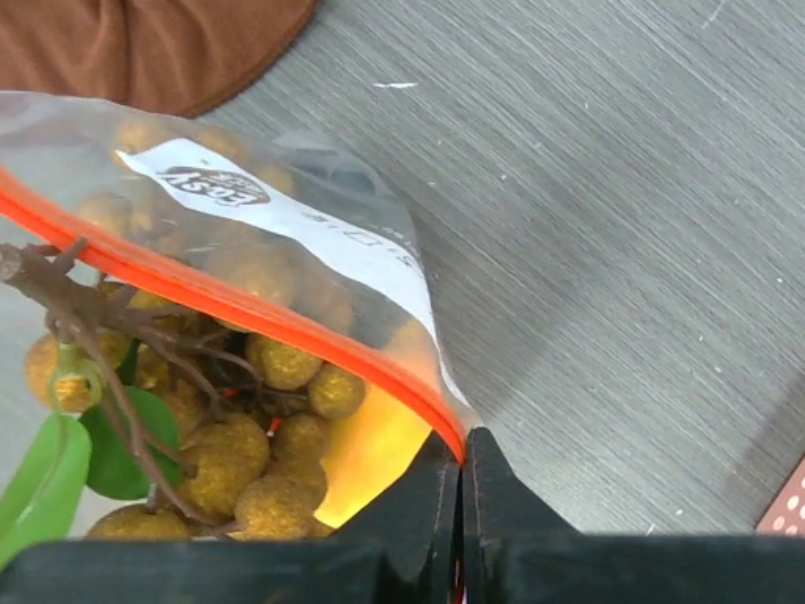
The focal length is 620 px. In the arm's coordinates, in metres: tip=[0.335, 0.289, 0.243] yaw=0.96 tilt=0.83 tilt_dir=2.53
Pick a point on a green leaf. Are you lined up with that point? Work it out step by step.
Green leaf: at (35, 510)
Spot straight below the gripper: (466, 375)
Error right in the image: about -0.091 m
Error up in the image: about -0.013 m
Image right, in the arm's axes = (cos(yaw), sin(yaw)) = (cos(0.96), sin(0.96)) = (0.574, 0.819)
Image up, in the arm's axes = (-sin(yaw), cos(yaw)) = (-0.819, 0.574)
Move = error right * image right + error up * image up = -0.091 * (0.574, 0.819) + (-0.013) * (-0.819, 0.574) = (-0.042, -0.082) m
Goal = tip + move = (0.335, 0.289) + (-0.042, -0.082) = (0.293, 0.207) m
Distance to move = sqrt((-0.042)^2 + (-0.082)^2) = 0.092 m
Lined up (within 0.02 m)? 0.092 >= 0.02, so no
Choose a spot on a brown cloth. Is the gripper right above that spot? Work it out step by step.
Brown cloth: at (172, 46)
Spot straight below the gripper: (466, 375)
Error right in the image: about -0.171 m
Error up in the image: about 0.193 m
Image right, in the arm's axes = (cos(yaw), sin(yaw)) = (cos(0.96), sin(0.96)) = (0.574, 0.819)
Image up, in the arm's axes = (-sin(yaw), cos(yaw)) = (-0.819, 0.574)
Move = error right * image right + error up * image up = -0.171 * (0.574, 0.819) + 0.193 * (-0.819, 0.574) = (-0.256, -0.029) m
Goal = tip + move = (0.335, 0.289) + (-0.256, -0.029) = (0.079, 0.260) m
Distance to move = sqrt((-0.256)^2 + (-0.029)^2) = 0.258 m
Lined up (within 0.02 m)? 0.258 >= 0.02, so no
